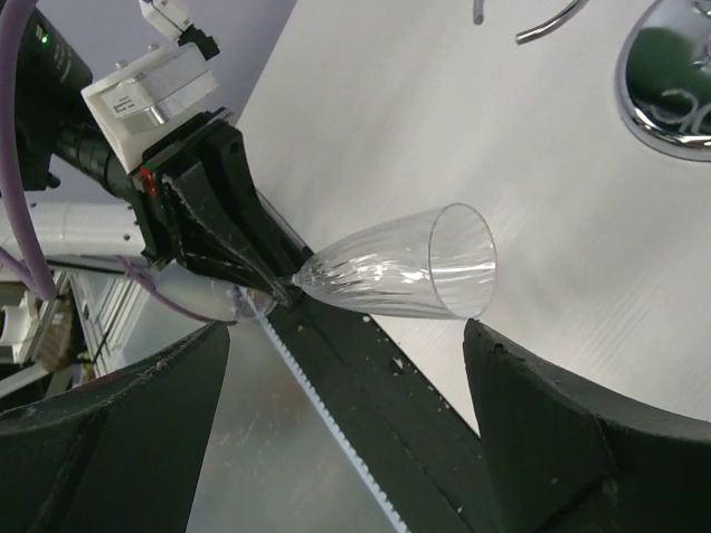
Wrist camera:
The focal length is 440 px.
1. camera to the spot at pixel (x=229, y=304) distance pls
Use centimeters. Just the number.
65.8
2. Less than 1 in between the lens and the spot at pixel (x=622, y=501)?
No.
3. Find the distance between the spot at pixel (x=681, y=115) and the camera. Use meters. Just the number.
0.307
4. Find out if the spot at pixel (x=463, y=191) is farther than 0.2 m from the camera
Yes.
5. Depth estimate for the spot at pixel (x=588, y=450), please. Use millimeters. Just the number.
71
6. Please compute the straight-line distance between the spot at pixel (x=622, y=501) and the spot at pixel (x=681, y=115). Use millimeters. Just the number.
341
